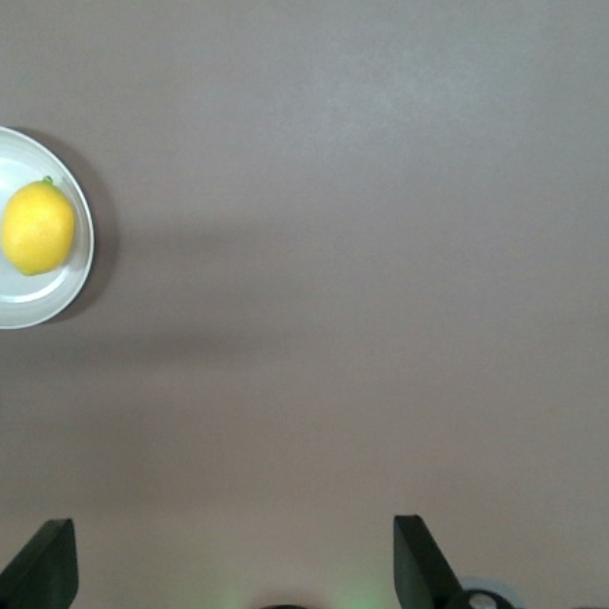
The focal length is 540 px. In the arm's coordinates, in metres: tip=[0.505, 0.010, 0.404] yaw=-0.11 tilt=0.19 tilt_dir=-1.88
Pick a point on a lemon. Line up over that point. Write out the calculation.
Lemon: pixel (36, 226)
Spot straight below the gripper: (271, 268)
Gap right in the image ≈ -0.208 m
Gap up in the image ≈ 0.053 m
Image right, in the arm's axes = (cos(yaw), sin(yaw)) = (cos(-0.11), sin(-0.11)) = (0.994, -0.110)
Image up, in the arm's axes = (-sin(yaw), cos(yaw)) = (0.110, 0.994)
Move = gap right × image right + gap up × image up = -0.208 × (0.994, -0.110) + 0.053 × (0.110, 0.994) = (-0.201, 0.076) m
Target = tip + move = (0.505, 0.010) + (-0.201, 0.076) = (0.304, 0.086) m
Length of the move = √((-0.201)² + 0.076²) = 0.215 m
Lined up before moving (within 0.02 m)? 0.215 ≥ 0.02, so no
